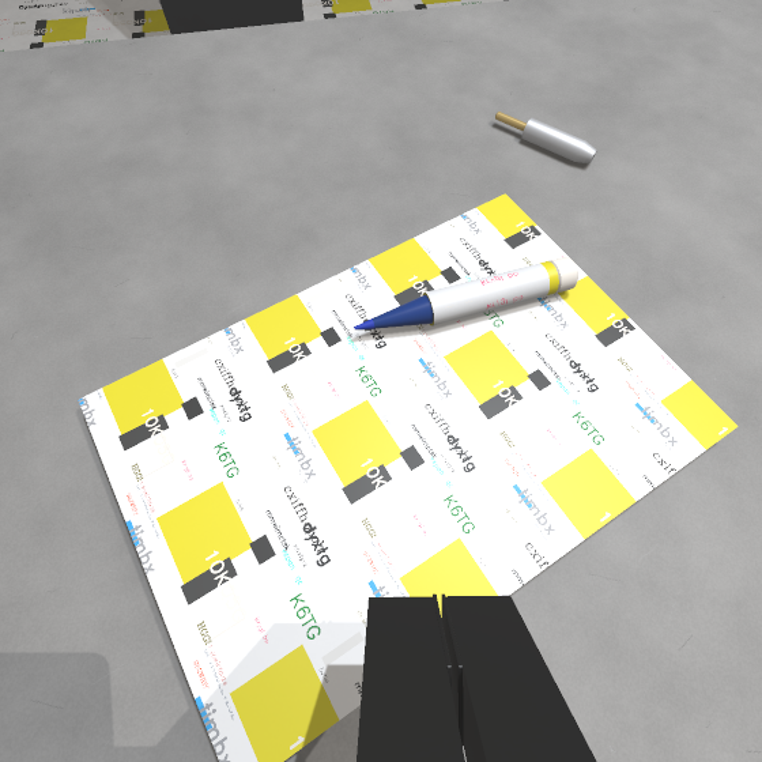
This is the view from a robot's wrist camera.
Measured left/right from the fingertips, the marker at [481, 295] sits 25 millimeters to the right.
Aiming the end effector at the plug at [551, 139] requires, in the camera image, a move up.
The forward distance from the fingertips along the approach axis to the spot at pixel [410, 539] is 55 millimeters.
In the end effector's own frame, reaching the spot at pixel [717, 151] takes a move of 162 millimeters to the right, 163 millimeters up and 163 millimeters forward.
Compared with the jaws, the plug at [551, 139] is off to the right.
The fingertips would draw level with the marker at [481, 295] after a forward move of 87 millimeters.
With the gripper as reference, the book at [378, 466] sits to the left.
